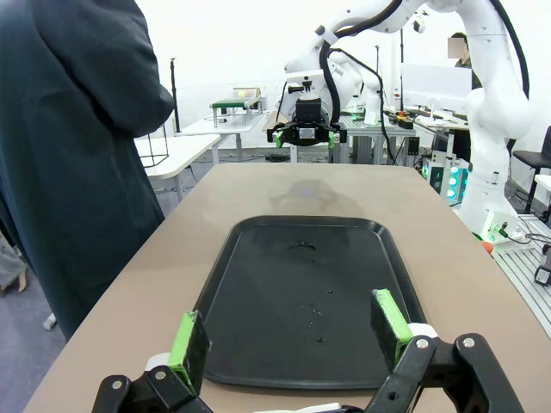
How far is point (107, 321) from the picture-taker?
34.0 centimetres

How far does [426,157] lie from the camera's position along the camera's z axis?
247.7cm

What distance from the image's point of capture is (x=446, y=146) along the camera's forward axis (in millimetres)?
2460

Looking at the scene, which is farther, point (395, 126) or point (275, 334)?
point (395, 126)

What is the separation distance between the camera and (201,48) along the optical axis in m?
3.074

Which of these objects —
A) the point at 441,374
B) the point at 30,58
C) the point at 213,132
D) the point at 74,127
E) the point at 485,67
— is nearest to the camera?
the point at 441,374

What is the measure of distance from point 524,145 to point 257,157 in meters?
3.072

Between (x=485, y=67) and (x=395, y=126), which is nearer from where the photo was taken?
(x=485, y=67)

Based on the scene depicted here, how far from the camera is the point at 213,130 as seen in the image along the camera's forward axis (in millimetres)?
2219

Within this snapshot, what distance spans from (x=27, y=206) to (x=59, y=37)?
260 millimetres

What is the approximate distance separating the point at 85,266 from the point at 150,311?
20.0cm

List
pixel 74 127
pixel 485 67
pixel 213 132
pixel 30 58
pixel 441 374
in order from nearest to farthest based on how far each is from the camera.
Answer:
pixel 441 374 → pixel 30 58 → pixel 74 127 → pixel 485 67 → pixel 213 132

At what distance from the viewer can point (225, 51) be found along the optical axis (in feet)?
10.076

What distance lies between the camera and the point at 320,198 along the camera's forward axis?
0.661 m

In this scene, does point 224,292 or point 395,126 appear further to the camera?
point 395,126

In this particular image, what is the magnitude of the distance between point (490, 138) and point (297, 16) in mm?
2922

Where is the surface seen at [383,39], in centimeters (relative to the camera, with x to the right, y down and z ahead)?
(113.5, -182.8, 282.4)

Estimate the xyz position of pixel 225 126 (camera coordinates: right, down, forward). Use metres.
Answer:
(-0.392, -0.669, 2.353)

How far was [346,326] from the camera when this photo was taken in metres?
0.331

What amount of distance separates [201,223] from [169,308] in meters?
0.231

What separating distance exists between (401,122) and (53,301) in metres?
2.448

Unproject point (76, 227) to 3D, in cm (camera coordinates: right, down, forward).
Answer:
(-32.7, 2.6, 43.8)

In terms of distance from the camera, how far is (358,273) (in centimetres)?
42.1
